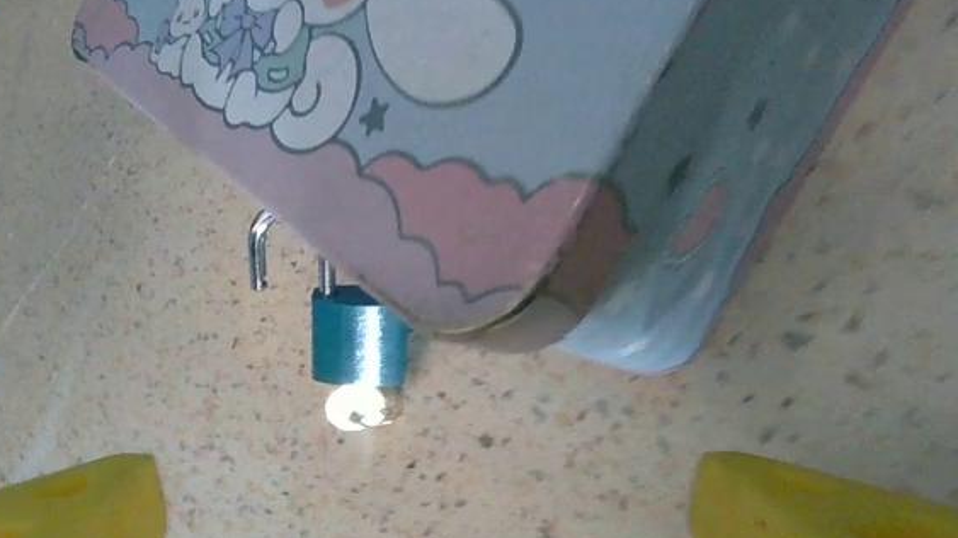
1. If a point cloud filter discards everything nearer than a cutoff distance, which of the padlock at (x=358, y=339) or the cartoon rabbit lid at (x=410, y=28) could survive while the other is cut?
the padlock
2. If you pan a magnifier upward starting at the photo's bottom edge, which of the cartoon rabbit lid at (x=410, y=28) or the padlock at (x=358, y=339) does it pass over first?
the padlock
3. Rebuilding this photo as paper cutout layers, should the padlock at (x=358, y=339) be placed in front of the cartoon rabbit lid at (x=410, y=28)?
no
